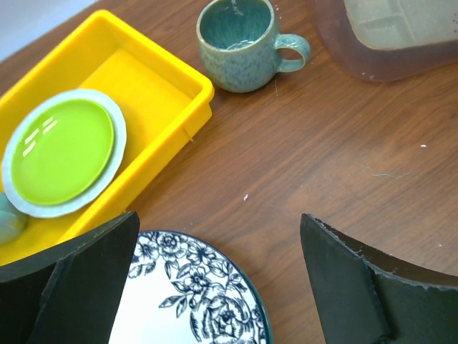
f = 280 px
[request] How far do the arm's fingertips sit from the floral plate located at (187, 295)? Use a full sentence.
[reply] The floral plate located at (187, 295) lies roughly 16.2 cm from the fingertips.
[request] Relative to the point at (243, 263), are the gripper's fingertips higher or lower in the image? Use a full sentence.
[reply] In the image, the gripper's fingertips appear higher than the point at (243, 263).
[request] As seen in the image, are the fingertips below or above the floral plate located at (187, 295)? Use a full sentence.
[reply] The fingertips appear above the floral plate located at (187, 295) in the image.
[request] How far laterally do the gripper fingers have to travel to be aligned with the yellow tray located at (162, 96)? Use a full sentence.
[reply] Laterally, the yellow tray located at (162, 96) lies away from the gripper tips by 9.3 cm to the left.
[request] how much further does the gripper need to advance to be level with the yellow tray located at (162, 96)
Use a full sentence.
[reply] In the gripper's forward direction, the gap from the tips to the yellow tray located at (162, 96) measures 27.6 cm.
